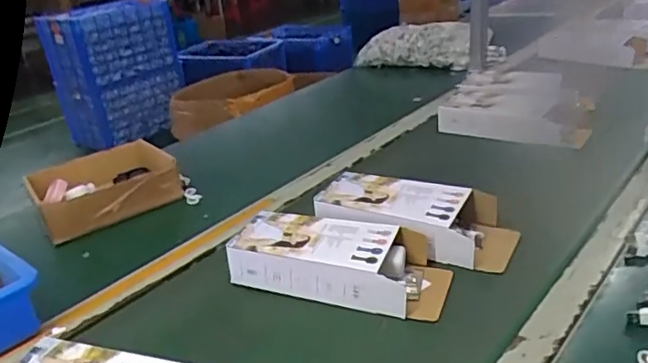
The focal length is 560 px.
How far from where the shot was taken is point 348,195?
753 millimetres

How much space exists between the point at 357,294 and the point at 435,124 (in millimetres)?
526

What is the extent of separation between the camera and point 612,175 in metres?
1.099

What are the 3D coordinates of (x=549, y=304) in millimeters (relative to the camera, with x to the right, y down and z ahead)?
(234, 127, 585)

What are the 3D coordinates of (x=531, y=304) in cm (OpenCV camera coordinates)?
(23.4, 13.8, 63.5)

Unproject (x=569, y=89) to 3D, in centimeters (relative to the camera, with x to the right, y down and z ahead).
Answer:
(46.5, -17.4, 106.6)

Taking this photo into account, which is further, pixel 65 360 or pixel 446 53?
pixel 446 53

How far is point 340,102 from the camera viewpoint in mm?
1538

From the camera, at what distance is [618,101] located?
1.055 metres

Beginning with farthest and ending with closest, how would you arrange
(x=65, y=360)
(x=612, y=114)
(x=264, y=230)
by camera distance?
(x=612, y=114) → (x=264, y=230) → (x=65, y=360)

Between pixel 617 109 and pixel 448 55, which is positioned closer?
pixel 617 109

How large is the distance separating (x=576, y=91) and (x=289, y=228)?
0.675 m

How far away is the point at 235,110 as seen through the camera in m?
2.478

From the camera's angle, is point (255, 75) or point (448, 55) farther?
point (255, 75)

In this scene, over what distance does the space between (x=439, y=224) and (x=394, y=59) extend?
0.898m

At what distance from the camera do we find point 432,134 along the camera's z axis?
1.053m

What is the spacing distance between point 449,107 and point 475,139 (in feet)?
0.262

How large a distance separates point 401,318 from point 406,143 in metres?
0.501

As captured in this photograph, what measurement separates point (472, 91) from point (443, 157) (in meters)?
0.154

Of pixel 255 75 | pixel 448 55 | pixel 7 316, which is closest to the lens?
pixel 7 316

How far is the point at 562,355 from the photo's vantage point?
1.713ft

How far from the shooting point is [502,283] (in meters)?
0.655

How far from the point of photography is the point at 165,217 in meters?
0.899
